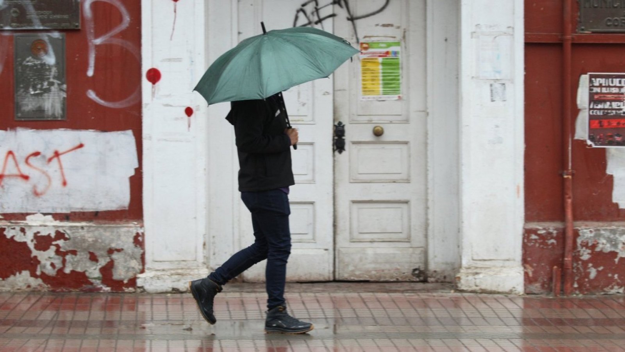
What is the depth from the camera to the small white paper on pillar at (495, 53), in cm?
1415.6
